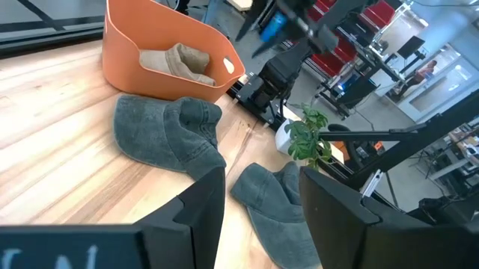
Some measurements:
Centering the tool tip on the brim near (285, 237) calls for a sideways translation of 2.5 in right.
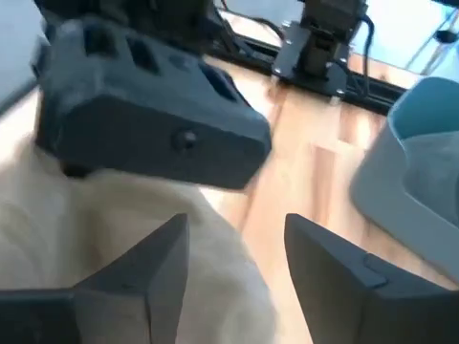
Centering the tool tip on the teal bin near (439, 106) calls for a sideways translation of 10.9 in right.
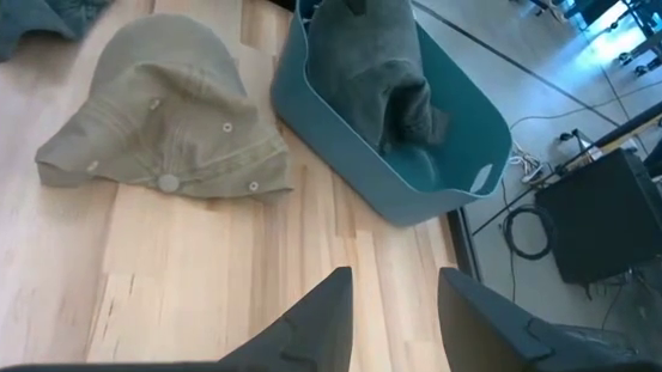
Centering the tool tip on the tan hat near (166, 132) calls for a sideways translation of 6.7 in left.
